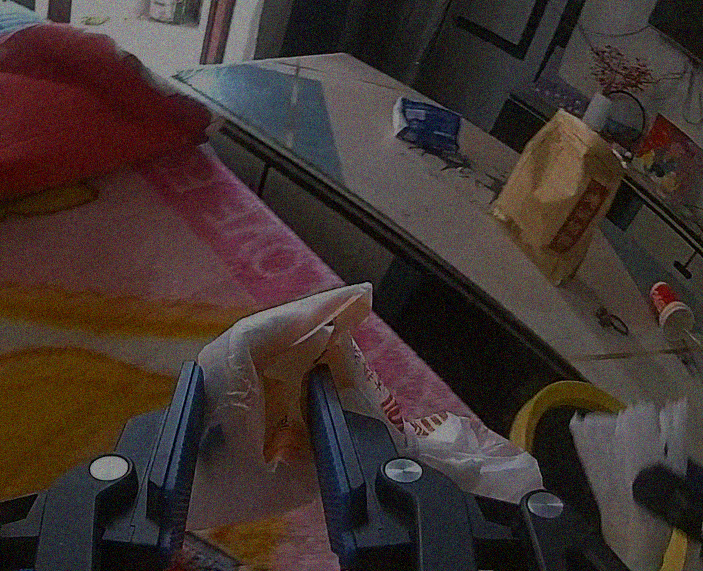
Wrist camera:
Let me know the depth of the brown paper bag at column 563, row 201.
Depth: 735 millimeters.
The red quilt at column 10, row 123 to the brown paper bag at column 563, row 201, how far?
Estimated: 767 millimeters.
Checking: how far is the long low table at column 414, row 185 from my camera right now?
I'd say 863 millimeters.
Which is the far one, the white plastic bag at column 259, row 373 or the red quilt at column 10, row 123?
My answer is the red quilt.
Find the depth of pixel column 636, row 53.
The camera is 1720 millimeters from pixel column 636, row 53.
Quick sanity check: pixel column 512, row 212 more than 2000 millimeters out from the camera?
no
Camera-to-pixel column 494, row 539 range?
About 72 millimeters from the camera.
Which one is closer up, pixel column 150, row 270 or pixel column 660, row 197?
Pixel column 150, row 270 is the nearer one.
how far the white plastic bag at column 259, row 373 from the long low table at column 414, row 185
I'd say 790 millimeters.
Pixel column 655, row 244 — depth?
Roughly 1688 millimeters from the viewpoint.
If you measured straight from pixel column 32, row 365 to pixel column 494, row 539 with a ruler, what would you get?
The distance is about 263 millimeters.
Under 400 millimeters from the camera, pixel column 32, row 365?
yes
